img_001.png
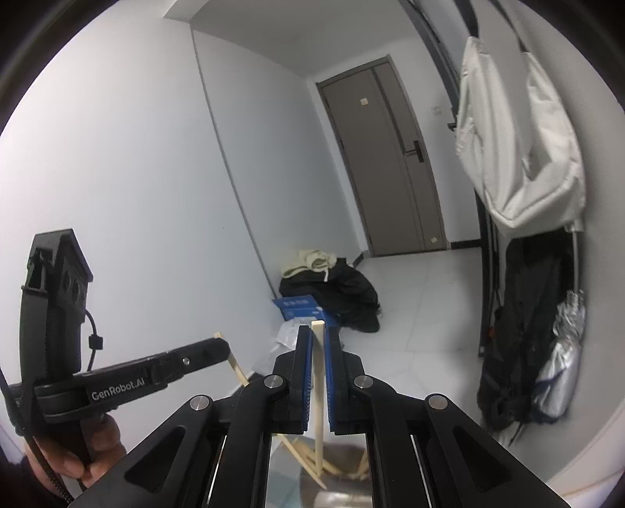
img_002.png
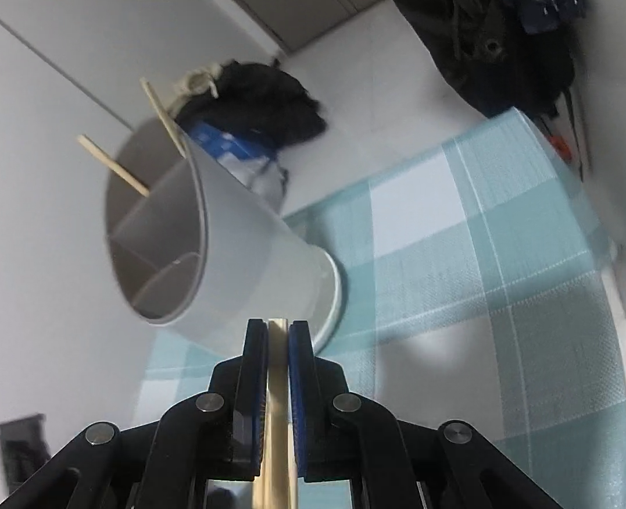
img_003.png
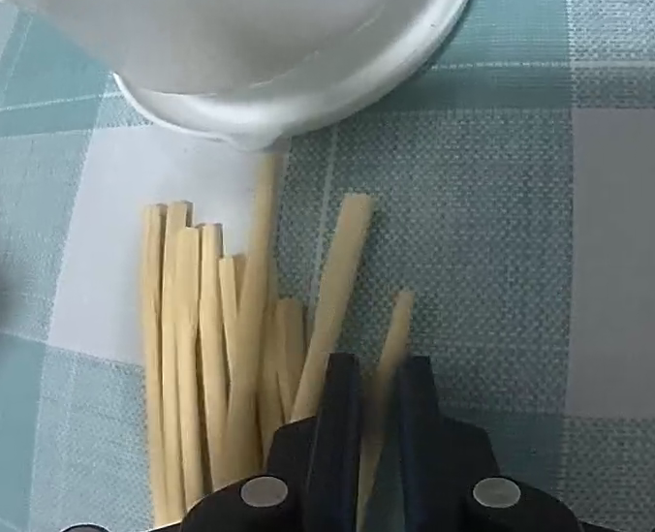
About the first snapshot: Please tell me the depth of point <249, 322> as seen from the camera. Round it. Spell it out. One hundred twenty-seven centimetres
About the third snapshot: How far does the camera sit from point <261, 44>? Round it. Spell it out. Twelve centimetres
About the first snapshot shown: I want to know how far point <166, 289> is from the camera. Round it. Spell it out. Ninety centimetres
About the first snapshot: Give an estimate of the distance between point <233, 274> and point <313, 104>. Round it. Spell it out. One hundred ninety-nine centimetres
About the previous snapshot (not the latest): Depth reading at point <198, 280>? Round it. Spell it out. Eighteen centimetres
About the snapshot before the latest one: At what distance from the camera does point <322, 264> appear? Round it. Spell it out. Twenty-six centimetres
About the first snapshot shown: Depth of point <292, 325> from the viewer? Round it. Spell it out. One hundred thirty-six centimetres
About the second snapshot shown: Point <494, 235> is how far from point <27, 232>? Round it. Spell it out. One hundred sixteen centimetres
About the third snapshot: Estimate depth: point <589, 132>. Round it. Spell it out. Thirteen centimetres
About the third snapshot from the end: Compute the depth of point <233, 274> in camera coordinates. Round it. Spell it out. One hundred twenty-one centimetres
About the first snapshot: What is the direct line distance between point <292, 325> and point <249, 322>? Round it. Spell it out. Twenty-five centimetres
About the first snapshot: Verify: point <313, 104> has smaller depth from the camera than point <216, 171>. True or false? False
